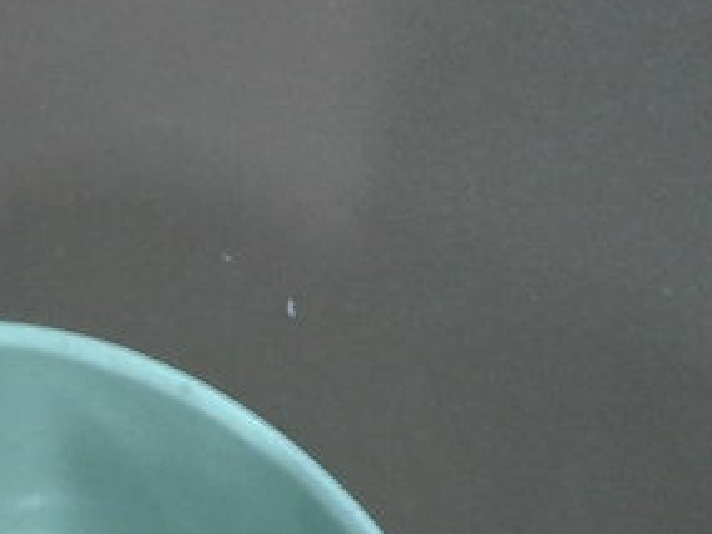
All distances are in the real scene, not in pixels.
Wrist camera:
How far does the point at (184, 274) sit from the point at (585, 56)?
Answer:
7.5 centimeters.
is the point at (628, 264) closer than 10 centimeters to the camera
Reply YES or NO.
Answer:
NO.
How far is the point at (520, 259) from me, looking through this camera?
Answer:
18.9 centimeters.
